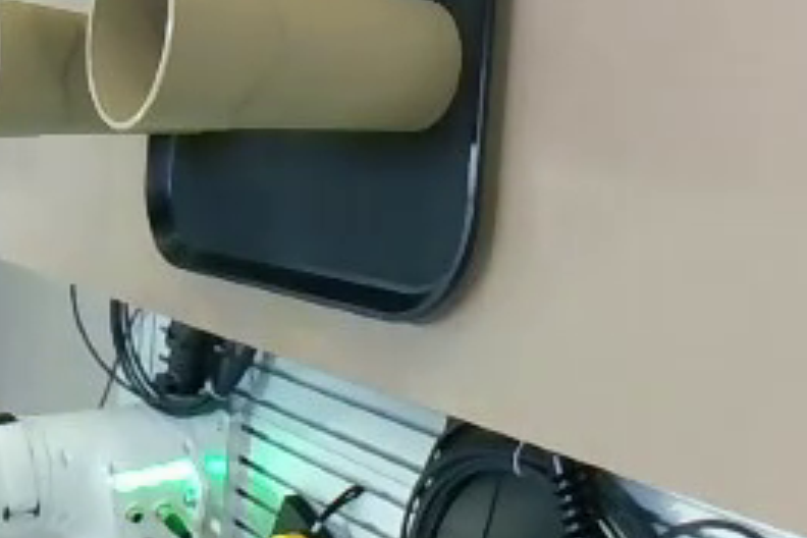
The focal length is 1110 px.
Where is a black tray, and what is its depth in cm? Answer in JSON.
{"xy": [356, 224], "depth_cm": 58.1}
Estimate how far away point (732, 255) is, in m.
0.39
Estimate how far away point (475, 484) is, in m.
0.71
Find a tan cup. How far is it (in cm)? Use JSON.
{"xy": [212, 35], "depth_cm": 42.3}
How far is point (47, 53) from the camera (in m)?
0.61
